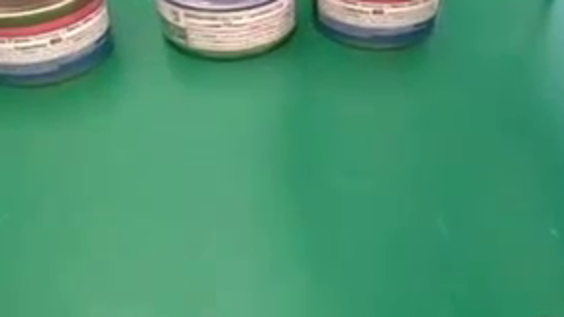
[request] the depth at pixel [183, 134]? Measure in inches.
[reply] 13.1 inches
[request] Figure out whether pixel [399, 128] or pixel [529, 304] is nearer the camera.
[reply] pixel [529, 304]
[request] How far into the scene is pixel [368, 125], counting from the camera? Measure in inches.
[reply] 13.2 inches
